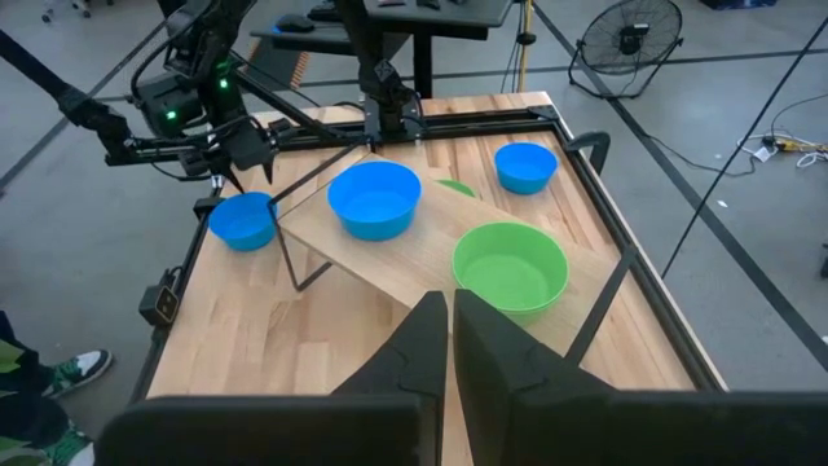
The physical width of the blue mini bowl @ (242,227) comes out to 0.101 m.
The estimated depth of the blue mini bowl @ (242,227) from the camera is 0.751 m.
